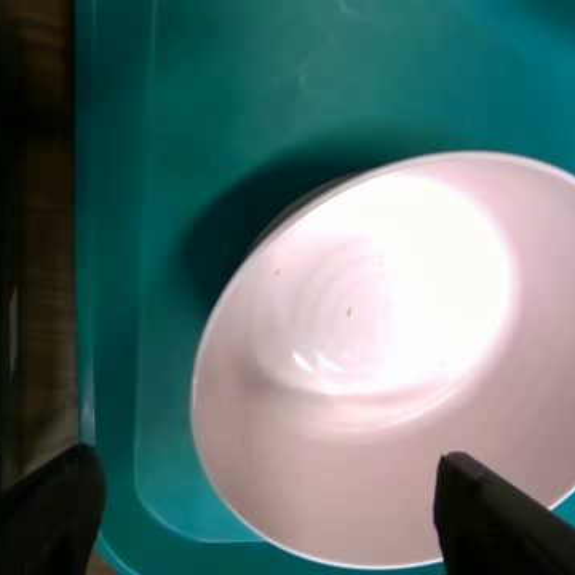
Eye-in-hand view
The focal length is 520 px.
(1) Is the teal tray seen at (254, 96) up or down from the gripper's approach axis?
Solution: Up.
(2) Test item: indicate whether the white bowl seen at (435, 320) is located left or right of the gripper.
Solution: Right.
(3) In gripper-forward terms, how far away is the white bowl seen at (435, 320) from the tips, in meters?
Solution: 0.079 meters.
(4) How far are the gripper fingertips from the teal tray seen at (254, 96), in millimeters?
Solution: 98 millimeters.
